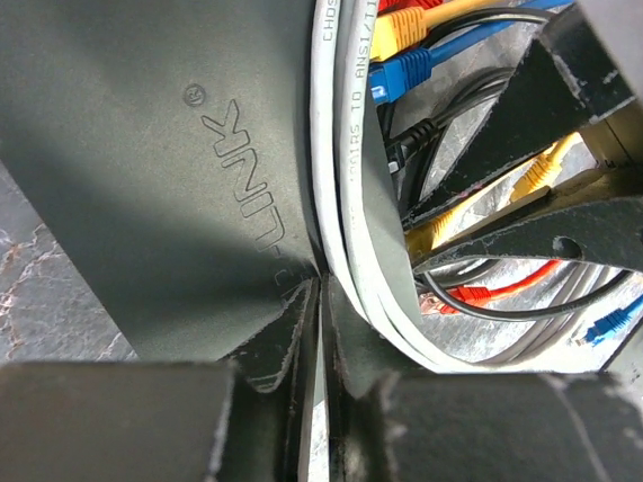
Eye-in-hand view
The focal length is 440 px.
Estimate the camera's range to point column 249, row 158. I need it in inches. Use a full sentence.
From the viewpoint of this photo, point column 249, row 158 is 5.0in away.
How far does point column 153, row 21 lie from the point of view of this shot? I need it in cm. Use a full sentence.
The depth of point column 153, row 21 is 10.5cm.
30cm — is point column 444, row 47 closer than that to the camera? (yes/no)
yes
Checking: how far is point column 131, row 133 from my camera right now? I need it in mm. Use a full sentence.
Relative to the camera, point column 131, row 133 sits at a depth of 110mm.
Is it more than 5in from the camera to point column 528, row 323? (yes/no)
yes
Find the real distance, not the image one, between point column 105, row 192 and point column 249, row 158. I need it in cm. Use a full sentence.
As the crow flies, point column 105, row 192 to point column 249, row 158 is 3.9cm.
